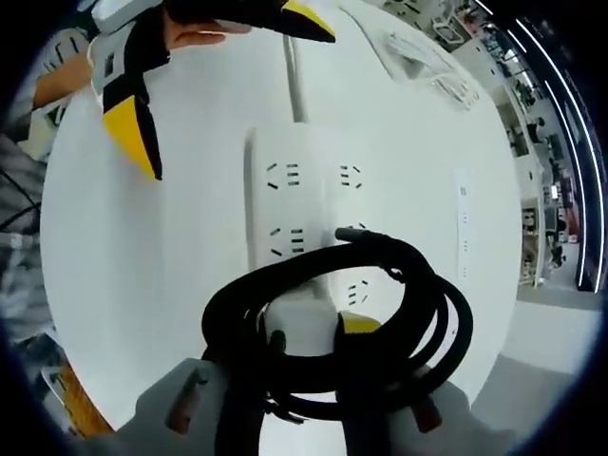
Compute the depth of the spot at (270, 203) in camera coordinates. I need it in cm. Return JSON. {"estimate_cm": 15.1}
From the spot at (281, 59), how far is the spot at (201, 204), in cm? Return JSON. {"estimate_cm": 18.6}
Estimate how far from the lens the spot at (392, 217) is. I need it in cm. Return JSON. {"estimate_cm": 19.6}
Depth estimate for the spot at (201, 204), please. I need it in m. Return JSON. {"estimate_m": 0.152}
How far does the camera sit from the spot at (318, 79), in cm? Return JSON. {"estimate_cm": 17.9}
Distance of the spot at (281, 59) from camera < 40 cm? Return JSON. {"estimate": true}
